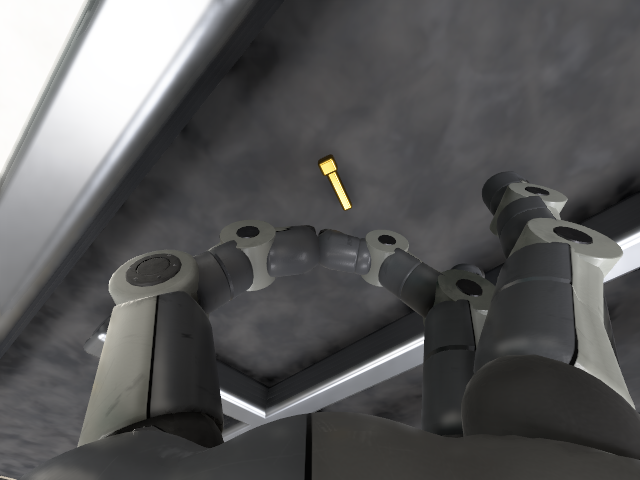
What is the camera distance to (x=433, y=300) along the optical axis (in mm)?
107

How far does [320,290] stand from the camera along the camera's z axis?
1.068 ft

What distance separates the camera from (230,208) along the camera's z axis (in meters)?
0.27

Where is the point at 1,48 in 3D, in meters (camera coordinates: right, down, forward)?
(-1.119, -0.673, 0.945)

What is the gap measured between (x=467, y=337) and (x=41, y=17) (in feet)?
4.88

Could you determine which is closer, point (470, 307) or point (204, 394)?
point (204, 394)

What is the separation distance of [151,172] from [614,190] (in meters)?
0.43

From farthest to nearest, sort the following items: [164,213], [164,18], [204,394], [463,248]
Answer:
[463,248] → [164,213] → [164,18] → [204,394]

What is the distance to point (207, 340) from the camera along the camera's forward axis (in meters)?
0.08

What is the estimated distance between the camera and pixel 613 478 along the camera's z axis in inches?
1.14

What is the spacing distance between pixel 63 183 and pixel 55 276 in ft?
0.41

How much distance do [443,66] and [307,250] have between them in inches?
7.19

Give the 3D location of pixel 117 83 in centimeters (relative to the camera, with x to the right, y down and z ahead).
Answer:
(-11.1, -8.5, 14.7)

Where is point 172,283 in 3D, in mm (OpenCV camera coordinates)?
(-51, 15, 93)

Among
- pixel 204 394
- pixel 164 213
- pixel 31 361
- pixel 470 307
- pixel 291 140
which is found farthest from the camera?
pixel 31 361

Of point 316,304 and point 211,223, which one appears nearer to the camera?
point 211,223

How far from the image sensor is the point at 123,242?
0.29m

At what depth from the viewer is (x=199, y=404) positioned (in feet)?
0.21

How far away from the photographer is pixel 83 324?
0.36 m

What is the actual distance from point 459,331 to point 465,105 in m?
0.20

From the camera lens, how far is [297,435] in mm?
33

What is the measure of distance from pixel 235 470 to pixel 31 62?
1542 mm
